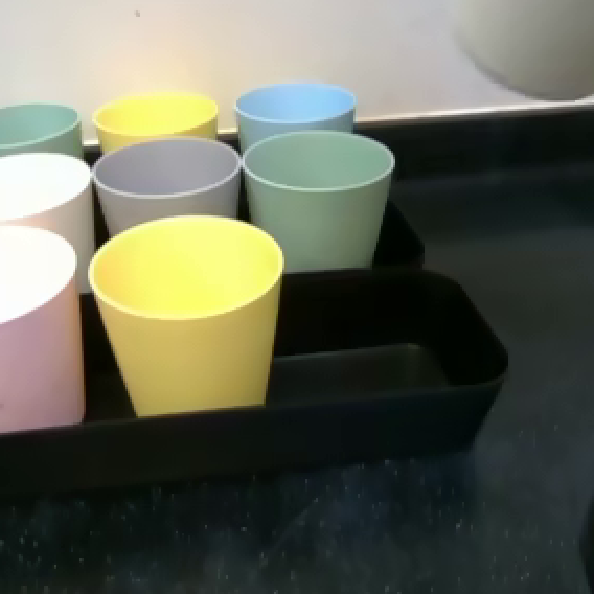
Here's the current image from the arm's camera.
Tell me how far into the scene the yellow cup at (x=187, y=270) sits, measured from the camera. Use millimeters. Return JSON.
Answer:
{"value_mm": 295}
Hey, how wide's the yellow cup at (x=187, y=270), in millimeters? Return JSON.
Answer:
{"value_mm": 63}
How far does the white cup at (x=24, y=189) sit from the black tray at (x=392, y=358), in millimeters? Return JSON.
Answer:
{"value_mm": 209}
